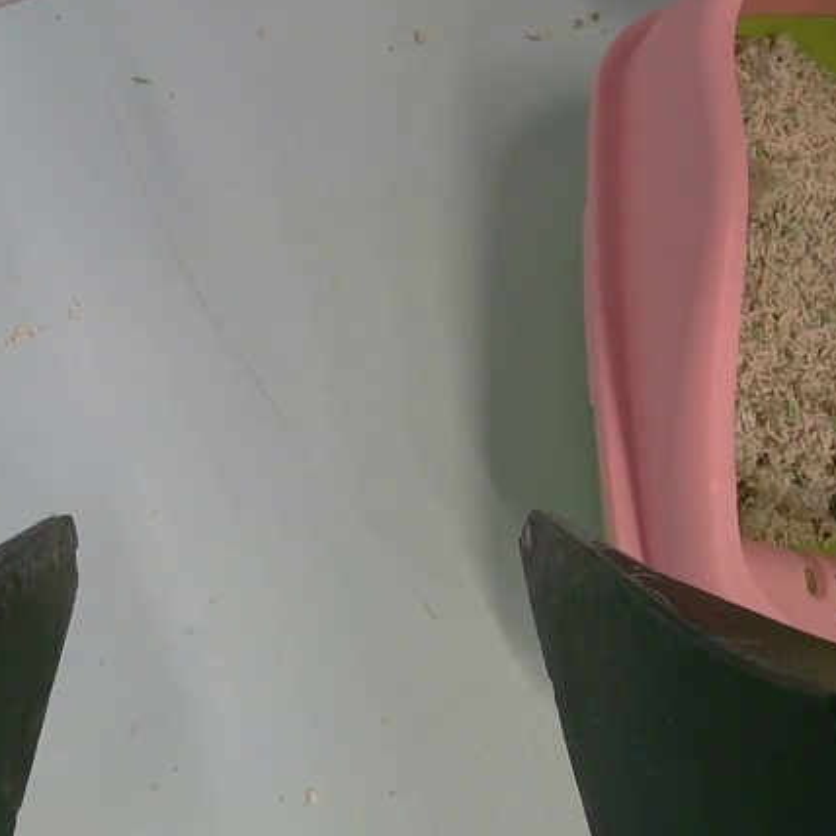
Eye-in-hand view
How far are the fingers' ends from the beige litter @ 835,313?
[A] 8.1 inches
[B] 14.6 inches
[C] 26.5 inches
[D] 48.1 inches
[B]
